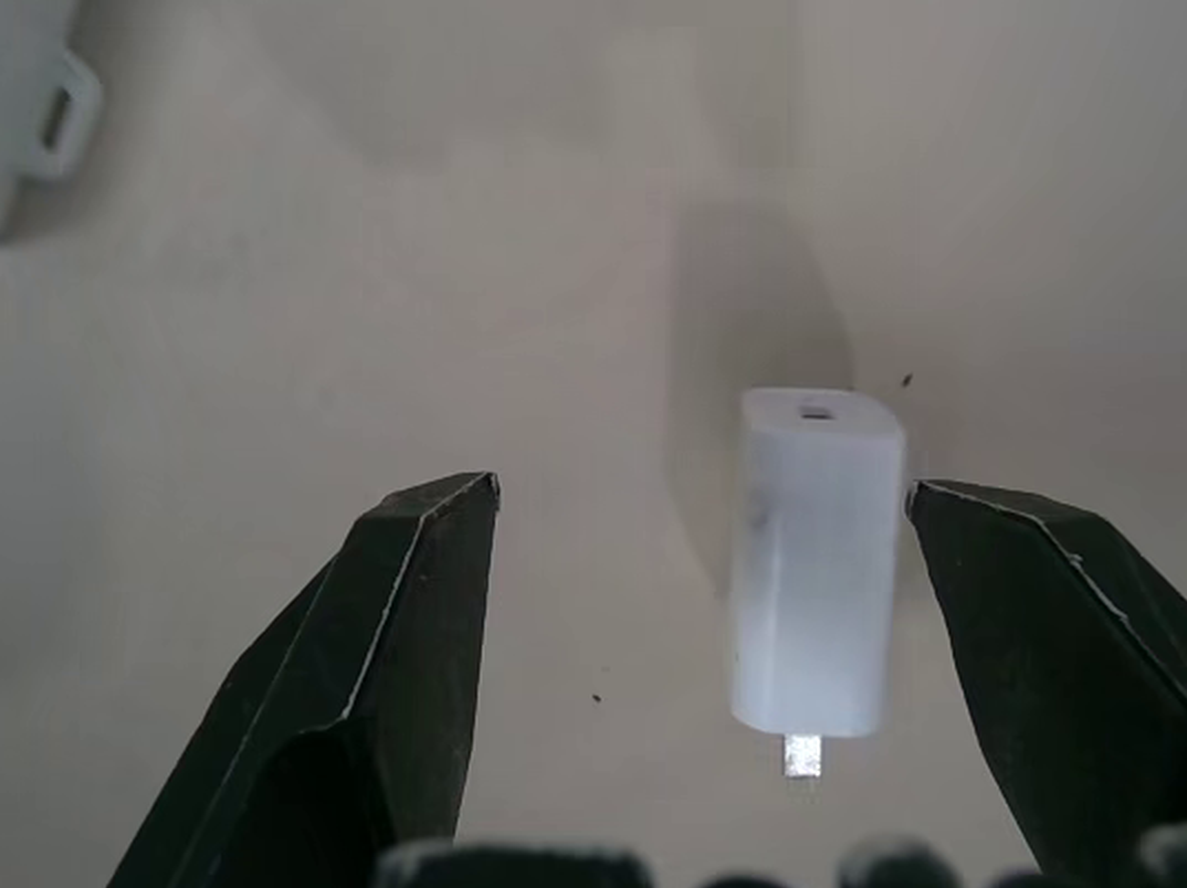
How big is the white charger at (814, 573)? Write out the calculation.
Actual span ≈ 6.1 cm
Edges: (801, 775), (827, 391)
Span in pixels = √((827 - 801)² + (775 - 391)²) = 385 px
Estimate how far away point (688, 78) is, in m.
0.141
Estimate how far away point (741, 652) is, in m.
0.124
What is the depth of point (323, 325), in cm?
15.4
